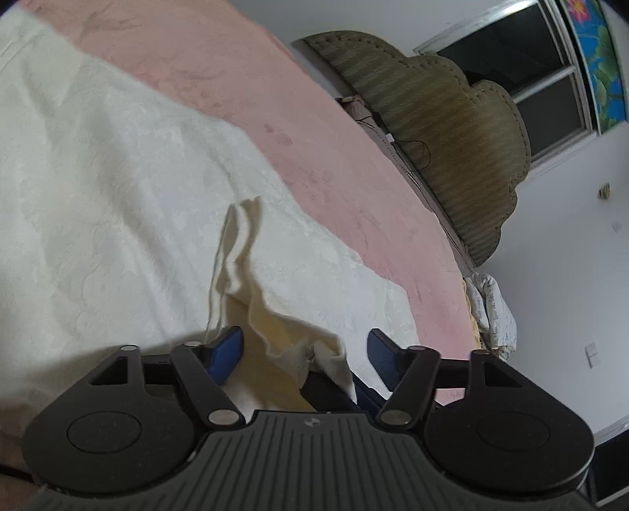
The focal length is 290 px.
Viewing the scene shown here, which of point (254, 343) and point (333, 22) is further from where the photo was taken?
point (333, 22)

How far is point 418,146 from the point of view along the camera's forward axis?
1454 millimetres

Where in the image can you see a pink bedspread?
(298, 118)

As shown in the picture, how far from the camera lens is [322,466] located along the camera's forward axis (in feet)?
0.161

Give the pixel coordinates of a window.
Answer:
(523,62)

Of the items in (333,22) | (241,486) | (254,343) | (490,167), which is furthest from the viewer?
(490,167)

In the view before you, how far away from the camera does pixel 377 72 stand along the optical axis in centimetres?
116.8

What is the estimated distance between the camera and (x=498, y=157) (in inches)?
55.99

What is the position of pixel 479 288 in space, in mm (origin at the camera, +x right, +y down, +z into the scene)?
(721, 106, 1121)

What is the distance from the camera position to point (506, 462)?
0.041 m

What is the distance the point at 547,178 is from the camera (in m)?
1.459

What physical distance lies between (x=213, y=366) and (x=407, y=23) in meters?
1.564

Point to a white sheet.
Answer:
(118, 188)

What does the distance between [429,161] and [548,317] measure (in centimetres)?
139.2

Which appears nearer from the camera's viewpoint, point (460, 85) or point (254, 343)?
point (254, 343)

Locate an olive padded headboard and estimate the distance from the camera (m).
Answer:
[451, 129], 1.349 m

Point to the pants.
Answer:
[244,283]

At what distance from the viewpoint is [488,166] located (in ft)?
4.850

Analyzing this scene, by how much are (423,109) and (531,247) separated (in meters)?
1.417

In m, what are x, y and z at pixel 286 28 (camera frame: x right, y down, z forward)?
(-0.124, -1.102, 1.037)

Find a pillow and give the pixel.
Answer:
[490, 310]

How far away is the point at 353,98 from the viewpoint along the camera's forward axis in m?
1.225

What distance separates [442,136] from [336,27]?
0.800 meters
